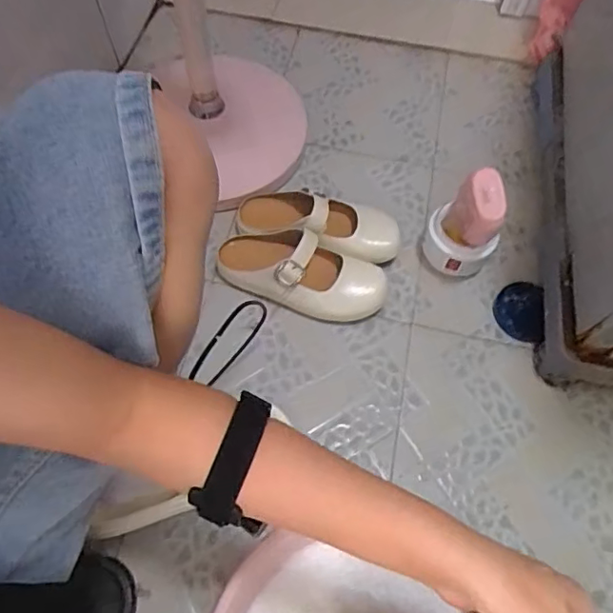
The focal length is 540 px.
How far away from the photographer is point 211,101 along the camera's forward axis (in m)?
0.82

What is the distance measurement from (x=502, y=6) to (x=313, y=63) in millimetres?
409

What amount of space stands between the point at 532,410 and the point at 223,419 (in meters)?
0.55

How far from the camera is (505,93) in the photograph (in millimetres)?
986

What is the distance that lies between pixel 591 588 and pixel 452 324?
35.6 centimetres

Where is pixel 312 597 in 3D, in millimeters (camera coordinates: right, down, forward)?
(6, 315, 608)

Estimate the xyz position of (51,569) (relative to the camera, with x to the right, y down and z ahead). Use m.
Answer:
(-0.195, 0.200, 0.424)

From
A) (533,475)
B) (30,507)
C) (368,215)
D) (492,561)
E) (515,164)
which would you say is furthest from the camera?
(515,164)

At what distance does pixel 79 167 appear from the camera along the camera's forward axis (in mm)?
267

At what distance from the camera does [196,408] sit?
326 millimetres

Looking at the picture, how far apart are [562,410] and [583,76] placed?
1.731 ft

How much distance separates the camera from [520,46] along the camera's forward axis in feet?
3.67

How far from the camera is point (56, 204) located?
273mm

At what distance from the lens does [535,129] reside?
95.5 centimetres

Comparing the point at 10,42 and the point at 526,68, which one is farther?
the point at 526,68

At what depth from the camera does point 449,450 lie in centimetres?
71.5

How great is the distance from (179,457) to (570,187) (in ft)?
2.29

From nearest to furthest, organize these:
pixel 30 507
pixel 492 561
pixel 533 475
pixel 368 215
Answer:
pixel 492 561, pixel 30 507, pixel 533 475, pixel 368 215

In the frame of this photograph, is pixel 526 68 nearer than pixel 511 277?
No

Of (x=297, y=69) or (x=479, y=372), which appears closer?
(x=479, y=372)

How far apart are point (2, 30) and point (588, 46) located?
961mm

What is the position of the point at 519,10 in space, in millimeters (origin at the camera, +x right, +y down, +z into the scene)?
(427, -595, 1053)

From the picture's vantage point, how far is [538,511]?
2.280ft
